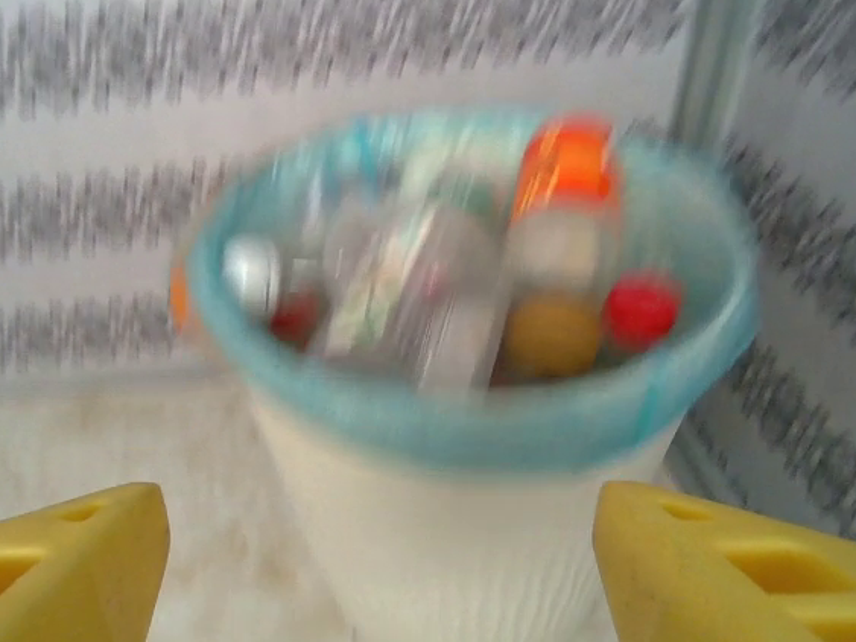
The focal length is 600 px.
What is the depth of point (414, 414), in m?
0.196
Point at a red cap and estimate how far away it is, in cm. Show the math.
Pixel: (642, 308)
Edges: (621, 350), (658, 275)
Size in pixels = sqrt((658 - 621)**2 + (350 - 275)**2) = 84 px
Real size ~ 3.7 cm
Depth = focal length * real size / size in pixels = 600 * 3.7 / 84 = 26.4 cm
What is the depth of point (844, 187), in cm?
37.7
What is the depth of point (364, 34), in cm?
46.2
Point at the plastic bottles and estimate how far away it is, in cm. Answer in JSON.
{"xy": [423, 280], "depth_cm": 25.5}
